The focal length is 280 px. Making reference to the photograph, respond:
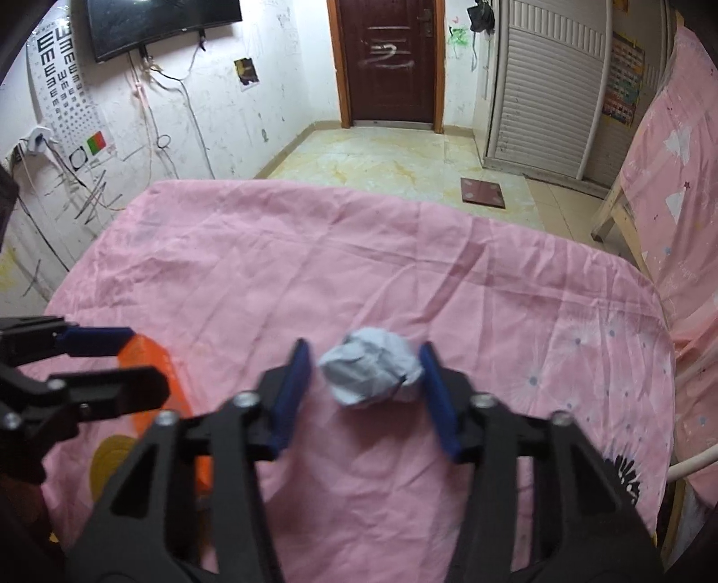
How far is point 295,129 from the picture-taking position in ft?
6.552

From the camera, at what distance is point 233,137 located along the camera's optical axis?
133.1 centimetres

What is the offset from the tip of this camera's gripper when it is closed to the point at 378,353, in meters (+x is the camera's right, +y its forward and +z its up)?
(0.005, -0.028, 0.010)

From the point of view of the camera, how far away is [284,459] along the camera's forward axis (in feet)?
0.318

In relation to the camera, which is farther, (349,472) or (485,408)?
(349,472)

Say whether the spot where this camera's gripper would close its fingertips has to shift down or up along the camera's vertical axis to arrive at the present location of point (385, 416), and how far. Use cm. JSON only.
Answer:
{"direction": "down", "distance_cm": 2.0}

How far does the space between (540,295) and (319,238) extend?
0.458 ft

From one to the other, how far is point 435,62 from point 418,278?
230.9cm

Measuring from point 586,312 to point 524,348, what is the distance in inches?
2.09

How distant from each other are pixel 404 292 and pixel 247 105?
1800 mm

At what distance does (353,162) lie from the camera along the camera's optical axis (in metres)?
1.778

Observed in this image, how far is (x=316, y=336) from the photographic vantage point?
0.134m

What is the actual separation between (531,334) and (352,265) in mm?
107

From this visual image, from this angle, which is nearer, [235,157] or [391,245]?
[391,245]

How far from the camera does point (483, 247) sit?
0.151m

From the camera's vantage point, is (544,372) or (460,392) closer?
(460,392)

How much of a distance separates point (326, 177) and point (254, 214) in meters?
1.605

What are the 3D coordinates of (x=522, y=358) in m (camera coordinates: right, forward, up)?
(0.077, 0.115, -0.037)

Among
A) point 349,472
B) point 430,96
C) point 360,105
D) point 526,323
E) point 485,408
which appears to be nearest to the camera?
point 485,408

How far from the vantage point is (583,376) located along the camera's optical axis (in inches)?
4.06

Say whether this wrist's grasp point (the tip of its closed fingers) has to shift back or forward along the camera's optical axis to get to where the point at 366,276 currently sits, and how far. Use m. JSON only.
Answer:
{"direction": "forward", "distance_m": 0.024}

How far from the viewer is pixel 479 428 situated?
0.221 ft

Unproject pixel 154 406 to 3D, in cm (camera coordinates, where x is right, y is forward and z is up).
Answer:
(-8.4, 7.9, -4.9)

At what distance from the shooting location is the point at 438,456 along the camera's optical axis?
9.4 centimetres

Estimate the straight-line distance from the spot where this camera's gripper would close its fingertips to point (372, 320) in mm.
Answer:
19

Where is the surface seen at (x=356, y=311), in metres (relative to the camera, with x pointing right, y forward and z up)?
(-0.004, 0.140, -0.015)

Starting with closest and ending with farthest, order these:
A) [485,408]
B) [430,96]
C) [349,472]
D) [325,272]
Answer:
1. [485,408]
2. [349,472]
3. [325,272]
4. [430,96]
